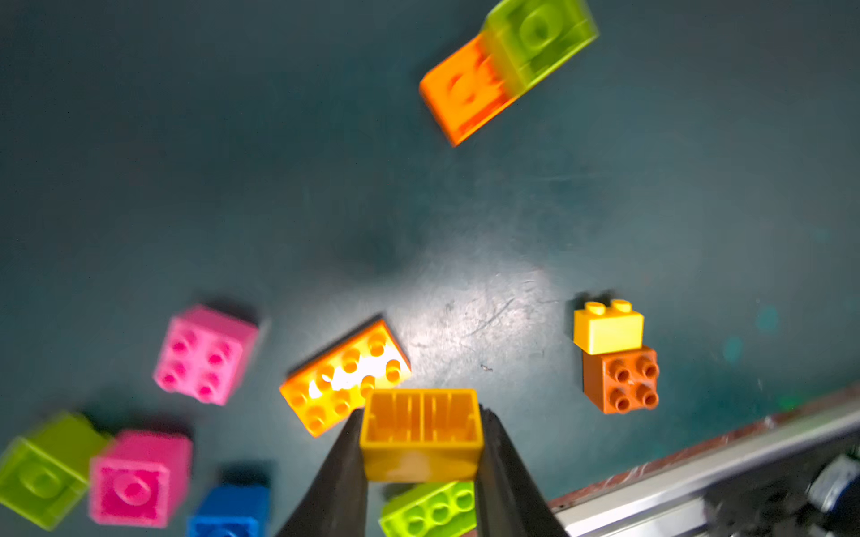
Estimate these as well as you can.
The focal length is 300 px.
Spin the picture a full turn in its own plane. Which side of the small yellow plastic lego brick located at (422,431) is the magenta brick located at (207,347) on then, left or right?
Left.
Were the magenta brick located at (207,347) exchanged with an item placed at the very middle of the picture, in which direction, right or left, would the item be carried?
Left.
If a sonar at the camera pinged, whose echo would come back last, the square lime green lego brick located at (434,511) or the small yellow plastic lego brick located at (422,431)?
The square lime green lego brick.
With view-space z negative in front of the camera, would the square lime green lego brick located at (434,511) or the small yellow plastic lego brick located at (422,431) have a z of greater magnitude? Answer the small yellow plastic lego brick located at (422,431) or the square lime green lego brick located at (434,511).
The square lime green lego brick.
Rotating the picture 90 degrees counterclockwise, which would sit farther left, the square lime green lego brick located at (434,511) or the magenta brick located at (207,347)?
The magenta brick.
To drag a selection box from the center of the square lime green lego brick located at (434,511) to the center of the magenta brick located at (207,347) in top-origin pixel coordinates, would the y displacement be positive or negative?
Negative.
